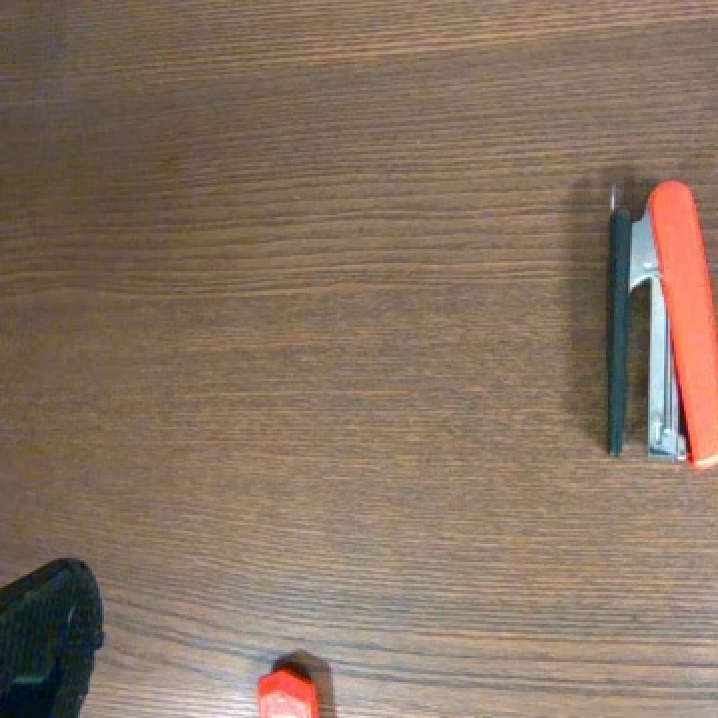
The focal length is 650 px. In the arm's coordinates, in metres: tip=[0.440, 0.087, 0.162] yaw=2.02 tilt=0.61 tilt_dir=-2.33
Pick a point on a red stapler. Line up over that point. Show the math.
Red stapler: at (655, 246)
Going straight down, the gripper lands at: (518, 490)
Offset right in the picture ≈ 0.053 m
Offset up in the picture ≈ 0.091 m
Picture right, in the arm's axes = (cos(yaw), sin(yaw)) = (cos(2.02), sin(2.02)) = (-0.434, 0.901)
Picture up, in the arm's axes = (-sin(yaw), cos(yaw)) = (-0.901, -0.434)
Move = offset right × picture right + offset up × picture up = 0.053 × (-0.434, 0.901) + 0.091 × (-0.901, -0.434) = (-0.105, 0.008) m
New position = tip + move = (0.440, 0.087) + (-0.105, 0.008) = (0.335, 0.095) m
Length of the move = √((-0.105)² + 0.008²) = 0.105 m
Lined up before moving (within 0.02 m)? 0.105 ≥ 0.02, so no
